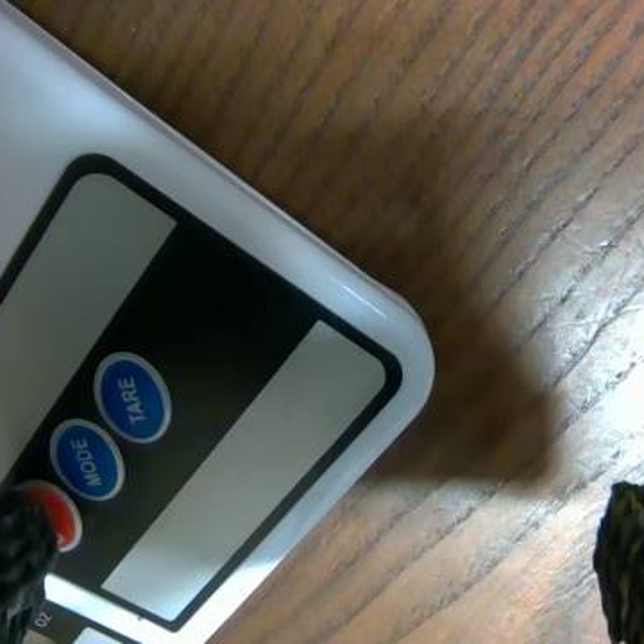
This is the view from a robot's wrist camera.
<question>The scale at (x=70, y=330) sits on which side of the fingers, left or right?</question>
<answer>Left.</answer>
